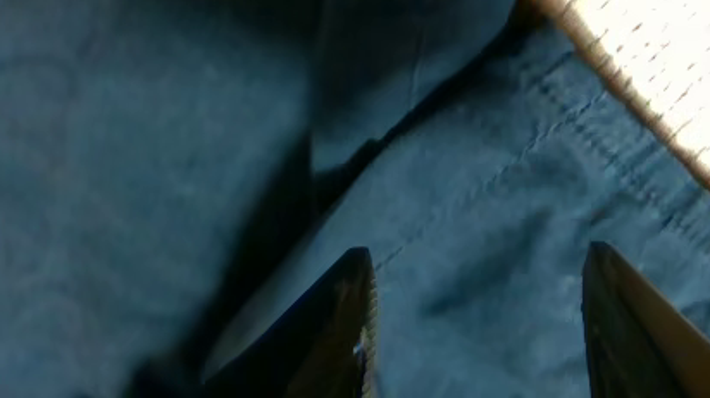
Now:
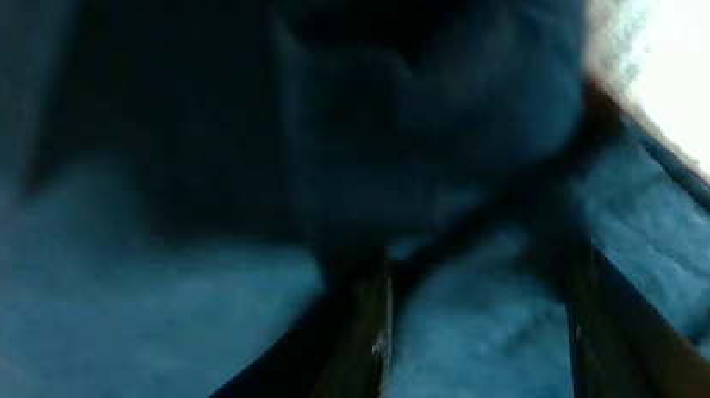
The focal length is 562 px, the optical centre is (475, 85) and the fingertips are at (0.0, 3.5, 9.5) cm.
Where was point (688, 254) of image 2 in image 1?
[598, 131]
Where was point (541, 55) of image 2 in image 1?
out of view
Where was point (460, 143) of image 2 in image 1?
[445, 5]
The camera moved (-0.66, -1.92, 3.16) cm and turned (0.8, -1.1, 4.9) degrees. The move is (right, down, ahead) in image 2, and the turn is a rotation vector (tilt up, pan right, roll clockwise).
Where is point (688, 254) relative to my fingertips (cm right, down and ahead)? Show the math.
Match in image 1: (598, 131)
Lens distortion: small
Without the rotation = (598, 131) rotated by (-0.8, 1.1, -4.9) degrees = (613, 128)
Shift in y = 128 - 254 = -126 px
Pixels from centre = 128 - 85 = 43 px
Depth = (focal length · move down - pixels from centre · move ahead) / shift = (562 · (-1.92) - 43 · 3.16) / (-126) = (-1079.04 - 135.88) / (-126) = -1214.92 / (-126) = 9.6 cm
Right of the camera = (x - centre x) · depth / focal length = (688 - 475) · 9.6 / 562 = 3.6 cm
Down from the camera = (y - centre y) · depth / focal length = (254 - 85) · 9.6 / 562 = 2.9 cm
From the fingertips = (right, down, depth) - fingertips = (3.6, 2.9, 9.6) - (0.0, 3.5, 9.5) = (3.6, -0.6, 0.1) cm
Would the fingertips close on that exact spot? maybe
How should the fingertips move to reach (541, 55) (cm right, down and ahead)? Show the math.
Match in image 1: out of view, so can't triangulate
Depth by eye ≈ 8.2 cm
Right of the camera = (x - centre x) · depth / focal length = (541 - 475) · 8.2 / 562 = 1.0 cm
Down from the camera = (y - centre y) · depth / focal length = (55 - 85) · 8.2 / 562 = -0.4 cm
From the fingertips = (right, down, depth) - fingertips = (1.0, -0.4, 8.2) - (0.0, 3.5, 9.5) = (1.0, -3.9, -1.3) cm
Would the fingertips close on that exact spot? no
